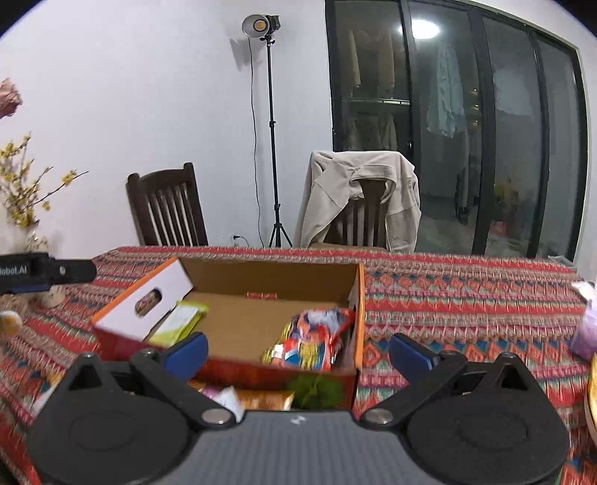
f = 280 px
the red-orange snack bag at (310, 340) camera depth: 1.0 feet
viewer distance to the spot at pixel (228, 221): 5.1 feet
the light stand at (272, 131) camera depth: 5.3 feet
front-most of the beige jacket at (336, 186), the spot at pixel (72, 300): the spot at pixel (72, 300)
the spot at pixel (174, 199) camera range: 3.4 feet
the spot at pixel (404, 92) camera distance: 5.3 feet
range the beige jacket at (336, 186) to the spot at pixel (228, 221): 2.2 feet
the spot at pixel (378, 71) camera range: 5.3 feet
